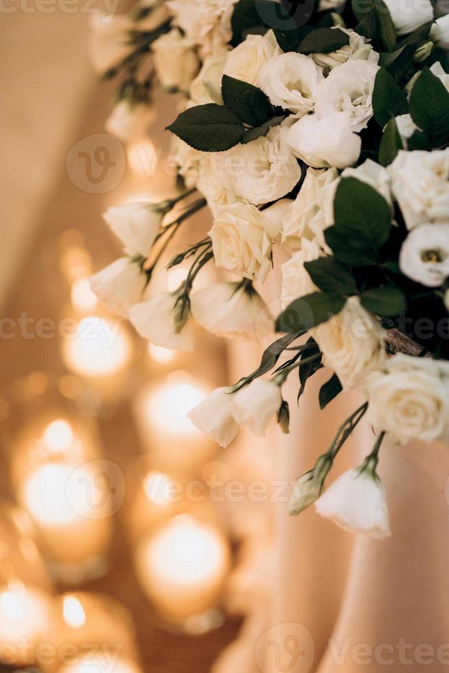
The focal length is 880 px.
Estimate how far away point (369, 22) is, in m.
0.58
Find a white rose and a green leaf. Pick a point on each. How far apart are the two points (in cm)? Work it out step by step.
White rose: pixel (351, 343), depth ≈ 50.0 cm
Green leaf: pixel (209, 128), depth ≈ 57.3 cm
Gap in the image plane ≈ 16.3 cm
Depth gap = 57.3 - 50.0 = 7.3 cm
Distance = √(gap in the image plane² + depth gap²) = √(16.3² + 7.3²) = 17.9 cm
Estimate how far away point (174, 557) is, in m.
0.84
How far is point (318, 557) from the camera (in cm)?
77.3
